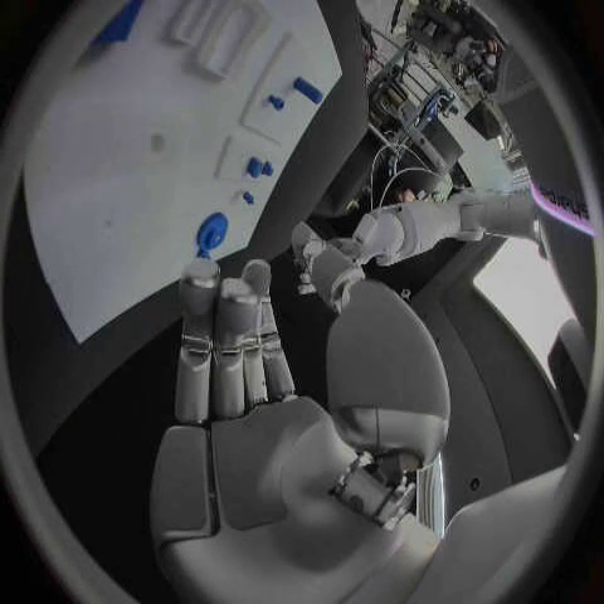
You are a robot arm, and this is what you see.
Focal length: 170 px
Q1. With the spot at pixel (266, 200) as zero, what's the depth of the spot at pixel (357, 137)? No need to be exact. Spell it out.
A1. Fourteen centimetres.

Q2. Which is closer to the camera if you compare the spot at pixel (373, 140) and the spot at pixel (345, 132)?
A2. The spot at pixel (345, 132).

Q3. Which one is closer up, the spot at pixel (415, 141) or the spot at pixel (230, 267)?
A3. The spot at pixel (230, 267).

Q4. Where along the depth axis is the spot at pixel (423, 155), counting from the camera? No need to be exact. Spell it out.
A4. Eighty-four centimetres.

